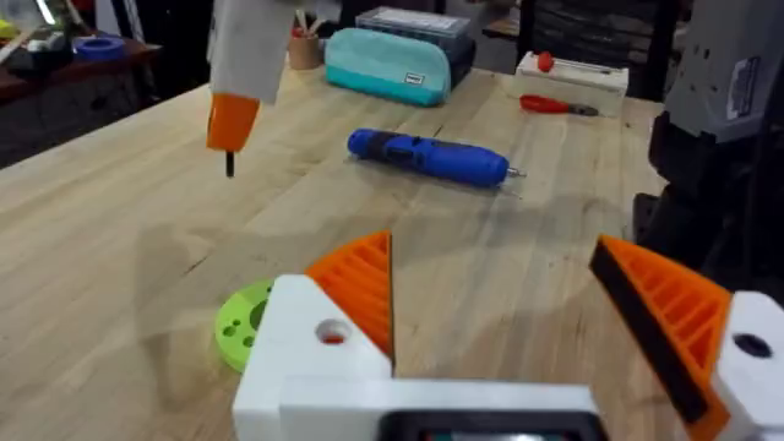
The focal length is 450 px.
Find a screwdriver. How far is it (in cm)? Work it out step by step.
Location: (428, 156)
Edges: (348, 143), (519, 174)
Size in the image = √((519 − 348)² + (174 − 143)²) = 174 px
Physical size ≈ 22.7 cm
Depth = focal length × physical size ÷ size in the image = 450 × 22.7 ÷ 174 = 58.7 cm
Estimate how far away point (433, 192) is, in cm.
54.0
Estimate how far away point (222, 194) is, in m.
0.51
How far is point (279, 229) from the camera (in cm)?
46.7
